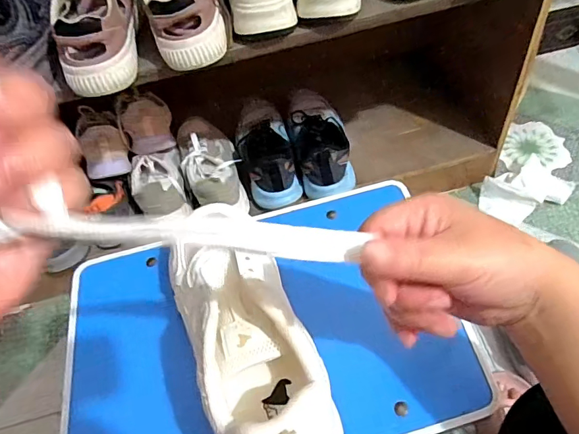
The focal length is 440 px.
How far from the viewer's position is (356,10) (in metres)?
0.59

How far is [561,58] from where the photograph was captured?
3.779 feet

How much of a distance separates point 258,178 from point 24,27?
0.40 meters

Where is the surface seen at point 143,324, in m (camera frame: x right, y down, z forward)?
(-0.129, 0.097, 0.418)

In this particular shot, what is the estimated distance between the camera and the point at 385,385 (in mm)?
348

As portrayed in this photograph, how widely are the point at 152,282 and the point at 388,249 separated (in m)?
0.30

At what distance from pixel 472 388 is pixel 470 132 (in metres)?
0.67

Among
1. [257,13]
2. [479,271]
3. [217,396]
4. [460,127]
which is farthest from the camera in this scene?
[460,127]

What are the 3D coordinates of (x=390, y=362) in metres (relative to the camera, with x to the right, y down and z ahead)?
(0.084, 0.119, 0.356)

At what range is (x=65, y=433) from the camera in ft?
1.23

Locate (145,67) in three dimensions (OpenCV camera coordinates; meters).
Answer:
(-0.187, -0.200, 0.618)

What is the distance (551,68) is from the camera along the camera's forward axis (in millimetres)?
1133

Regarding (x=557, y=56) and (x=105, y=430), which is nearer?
(x=105, y=430)

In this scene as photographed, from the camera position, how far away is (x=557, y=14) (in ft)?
3.59

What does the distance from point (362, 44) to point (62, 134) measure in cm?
83.5

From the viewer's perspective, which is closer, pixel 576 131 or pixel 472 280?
pixel 472 280

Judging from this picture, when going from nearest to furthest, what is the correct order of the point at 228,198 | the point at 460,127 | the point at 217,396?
the point at 217,396
the point at 228,198
the point at 460,127

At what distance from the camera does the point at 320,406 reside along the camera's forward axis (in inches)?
11.31

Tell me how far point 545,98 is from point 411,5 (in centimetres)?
69.7

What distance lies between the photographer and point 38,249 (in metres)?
0.20

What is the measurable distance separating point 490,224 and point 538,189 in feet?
2.63

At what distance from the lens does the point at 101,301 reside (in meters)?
0.44

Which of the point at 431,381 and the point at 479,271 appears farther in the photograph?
the point at 431,381
